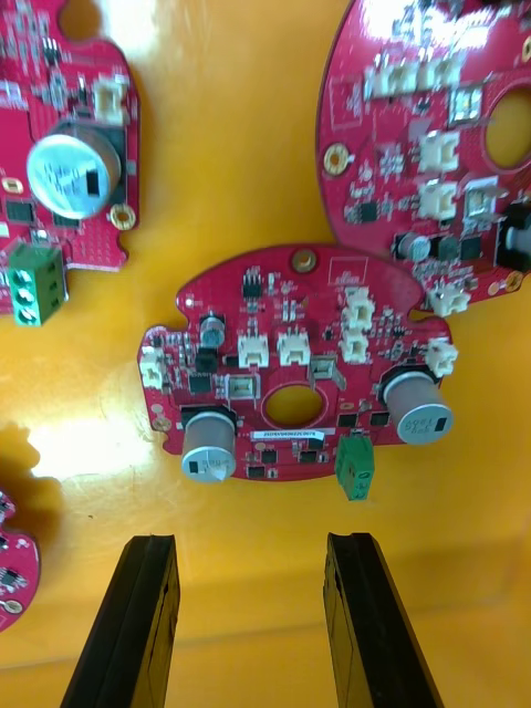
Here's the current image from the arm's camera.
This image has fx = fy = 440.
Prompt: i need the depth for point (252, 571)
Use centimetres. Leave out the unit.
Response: 18.1

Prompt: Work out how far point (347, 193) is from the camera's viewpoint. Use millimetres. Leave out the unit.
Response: 107

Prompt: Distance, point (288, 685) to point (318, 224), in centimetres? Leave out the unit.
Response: 19.3

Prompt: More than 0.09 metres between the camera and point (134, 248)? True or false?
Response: true

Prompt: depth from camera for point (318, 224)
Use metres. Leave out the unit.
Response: 0.120

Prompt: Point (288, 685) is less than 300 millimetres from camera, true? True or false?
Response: true

